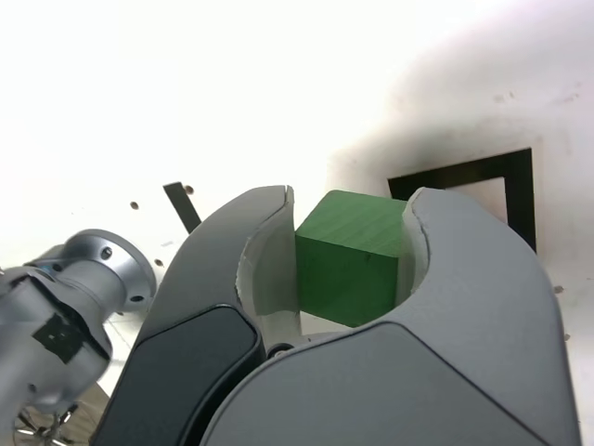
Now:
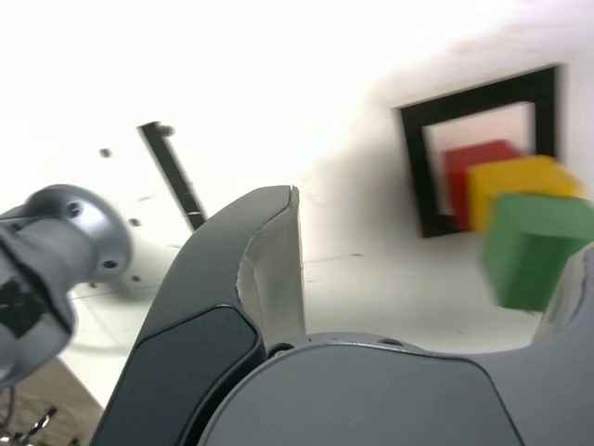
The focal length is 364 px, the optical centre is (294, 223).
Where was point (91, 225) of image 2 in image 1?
[119, 265]
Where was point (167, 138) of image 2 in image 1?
[187, 196]
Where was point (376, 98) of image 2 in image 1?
[369, 170]
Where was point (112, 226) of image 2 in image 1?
[138, 265]
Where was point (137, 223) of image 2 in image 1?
[160, 263]
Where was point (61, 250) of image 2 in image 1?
[95, 290]
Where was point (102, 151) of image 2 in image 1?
[132, 204]
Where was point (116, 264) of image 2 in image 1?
[142, 298]
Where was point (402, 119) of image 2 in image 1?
[389, 188]
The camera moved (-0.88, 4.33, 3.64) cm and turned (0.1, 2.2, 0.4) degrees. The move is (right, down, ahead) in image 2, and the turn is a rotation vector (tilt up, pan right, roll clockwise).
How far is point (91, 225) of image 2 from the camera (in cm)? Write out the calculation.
Same point in image 1: (119, 265)
Lens distortion: small
With the camera's turn undone = (119, 265) rotated by (-0.1, -2.2, -0.4) degrees = (102, 268)
Disparity in y = 268 - 225 = 43 px
Pixels from centre = 268 - 223 = 45 px
Depth = (focal length · move down - pixels from centre · move ahead) / disparity = (364 · 4.33 - 45 · 3.64) / 43 = (1576.12 - 163.8) / 43 = 1412.32 / 43 = 32.8 cm
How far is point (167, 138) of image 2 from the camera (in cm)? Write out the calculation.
Same point in image 1: (187, 196)
Lens distortion: small
With the camera's turn undone = (187, 196) rotated by (-0.1, -2.2, -0.4) degrees = (171, 197)
Disparity in y = 197 - 138 = 59 px
Pixels from centre = 197 - 223 = -26 px
Depth = (focal length · move down - pixels from centre · move ahead) / disparity = (364 · 4.33 - (-26) · 3.64) / 59 = (1576.12 - (-94.64)) / 59 = 1670.76 / 59 = 28.3 cm
